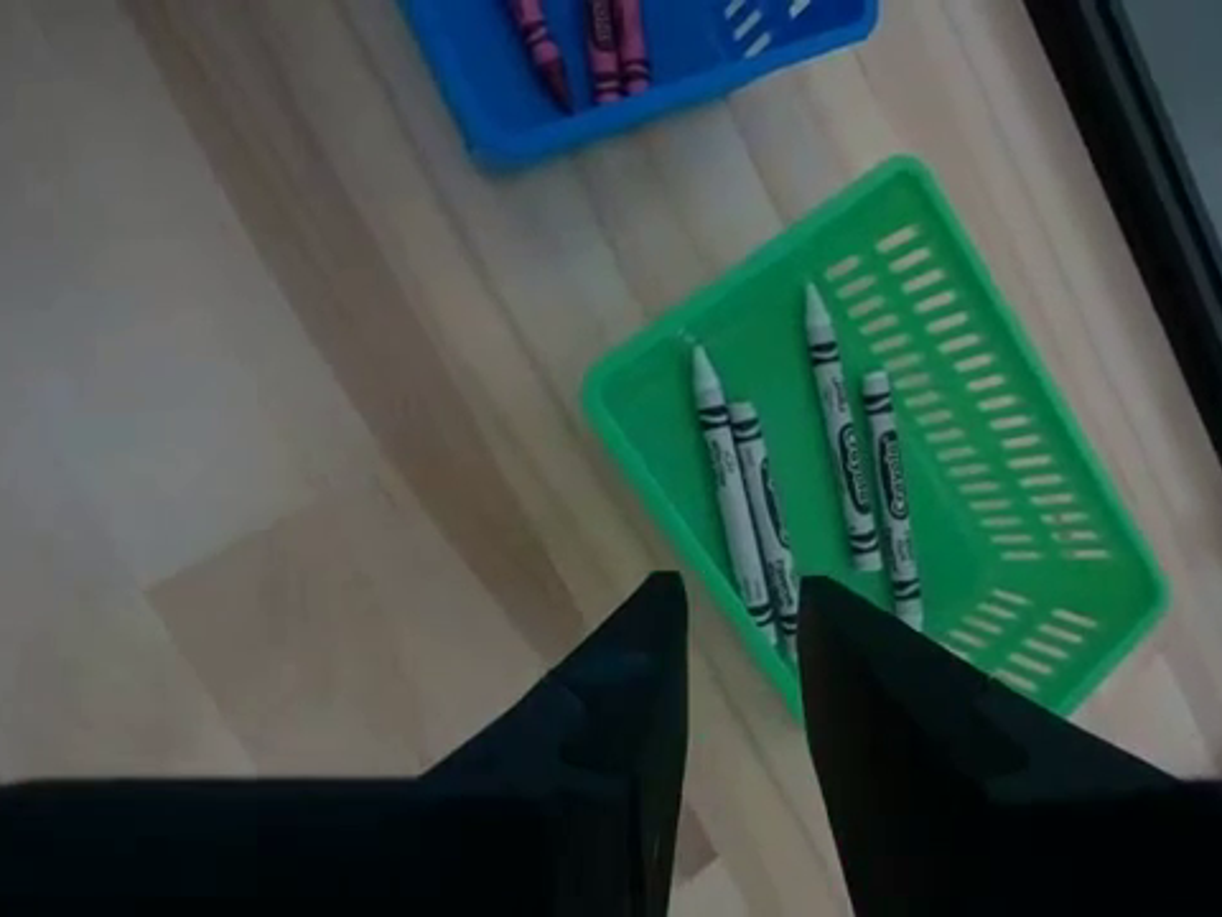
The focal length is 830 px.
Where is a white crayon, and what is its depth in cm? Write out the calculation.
Location: (821, 329)
Opposite edges: (812, 285), (870, 572)
Size in the image = sqrt((870 - 812)^2 + (572 - 285)^2) = 293 px
True size: about 9.2 cm
Depth = focal length * true size / size in the image = 830 * 9.2 / 293 = 26.1 cm
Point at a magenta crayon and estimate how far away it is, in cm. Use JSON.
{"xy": [530, 42], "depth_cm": 23.2}
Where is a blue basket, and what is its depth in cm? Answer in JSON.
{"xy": [719, 39], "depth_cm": 25.4}
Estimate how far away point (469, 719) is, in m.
0.230
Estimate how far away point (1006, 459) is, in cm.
25.2
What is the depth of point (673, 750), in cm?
8.8
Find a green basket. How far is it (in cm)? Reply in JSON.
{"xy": [1047, 589], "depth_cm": 26.3}
